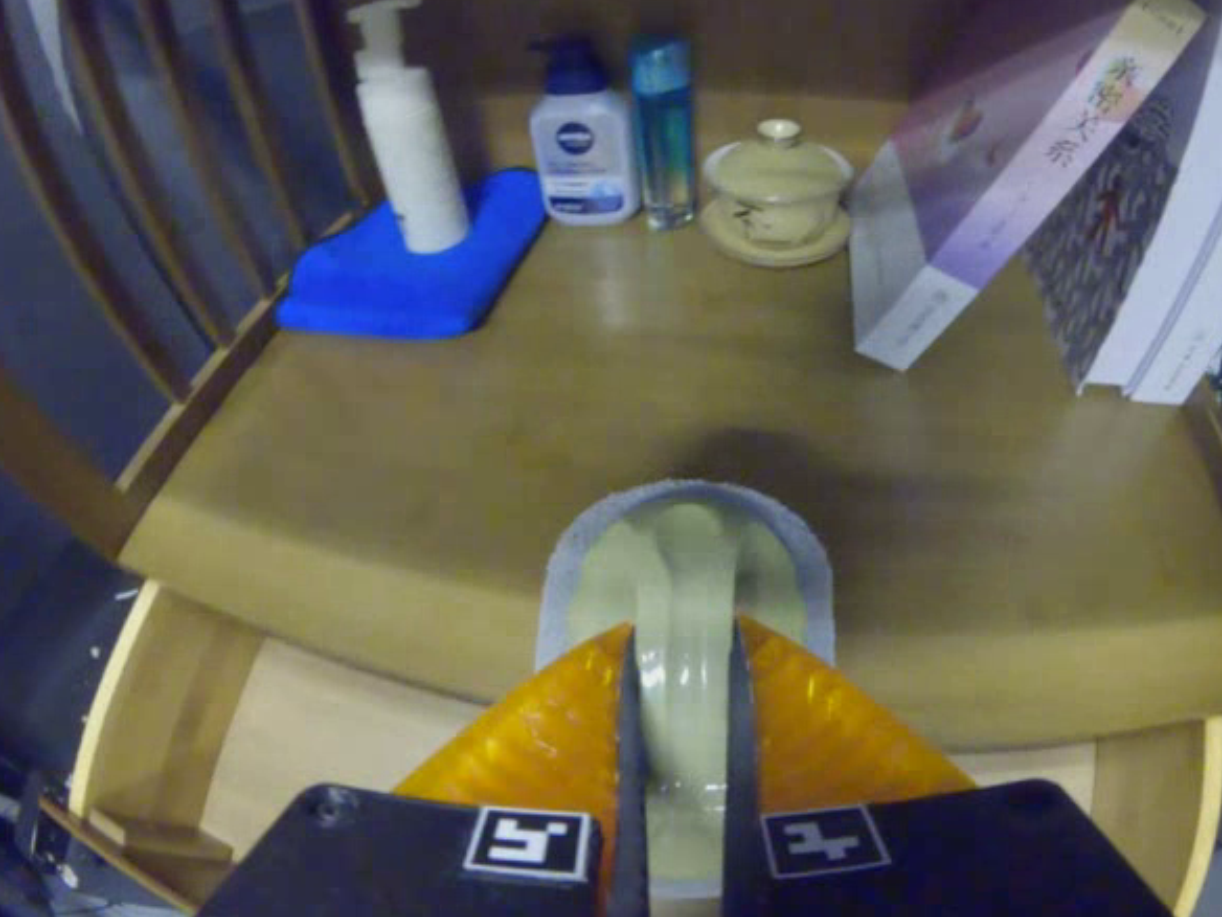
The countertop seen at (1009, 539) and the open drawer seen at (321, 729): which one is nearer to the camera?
countertop
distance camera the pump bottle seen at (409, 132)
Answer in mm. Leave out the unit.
341
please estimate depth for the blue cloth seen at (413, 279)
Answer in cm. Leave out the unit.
35.2
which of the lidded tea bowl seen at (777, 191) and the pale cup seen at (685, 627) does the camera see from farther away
lidded tea bowl
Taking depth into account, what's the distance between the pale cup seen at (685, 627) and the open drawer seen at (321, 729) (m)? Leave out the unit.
0.308
